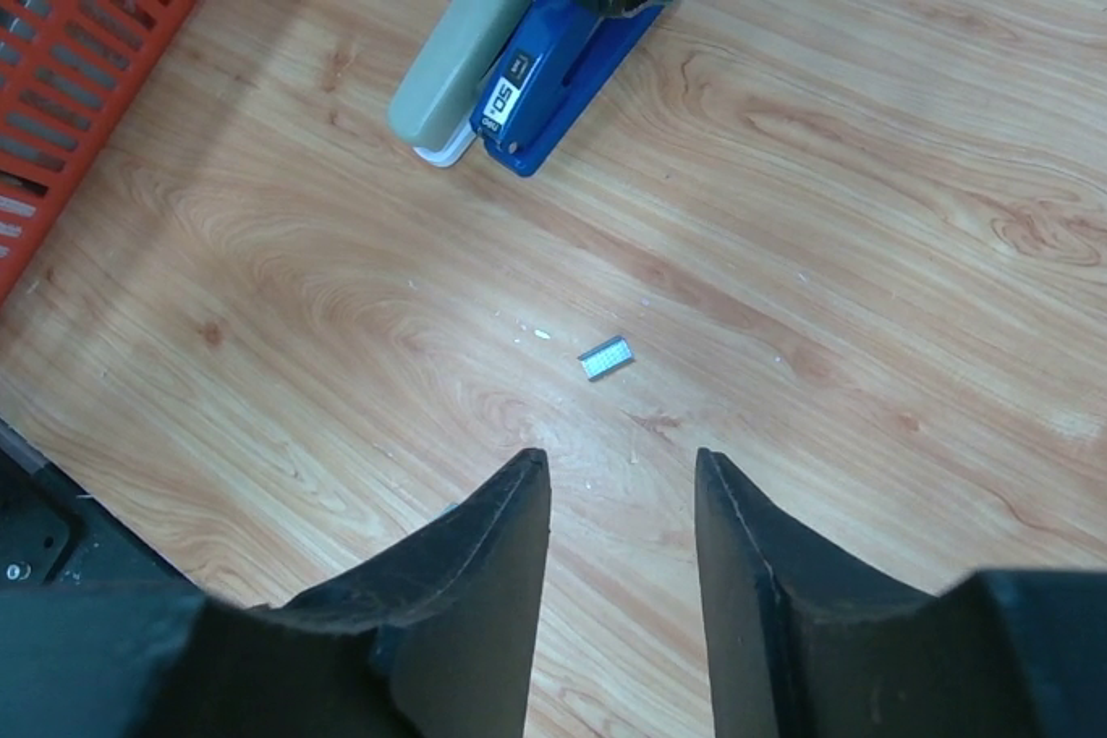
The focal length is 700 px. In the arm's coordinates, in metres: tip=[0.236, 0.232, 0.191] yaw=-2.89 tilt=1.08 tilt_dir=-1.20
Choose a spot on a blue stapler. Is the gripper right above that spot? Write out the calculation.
Blue stapler: at (515, 63)
Going straight down, the gripper lands at: (693, 494)
Offset right in the picture ≈ -0.075 m
Offset up in the picture ≈ 0.201 m
Picture right, in the arm's axes = (cos(yaw), sin(yaw)) = (cos(-2.89), sin(-2.89)) = (-0.969, -0.249)
Picture up, in the arm's axes = (-sin(yaw), cos(yaw)) = (0.249, -0.969)
Move = offset right × picture right + offset up × picture up = -0.075 × (-0.969, -0.249) + 0.201 × (0.249, -0.969) = (0.123, -0.176) m
Target = tip + move = (0.236, 0.232) + (0.123, -0.176) = (0.359, 0.056) m
Distance to move = √(0.123² + (-0.176)²) = 0.215 m
Lined up (within 0.02 m)? 0.215 ≥ 0.02, so no
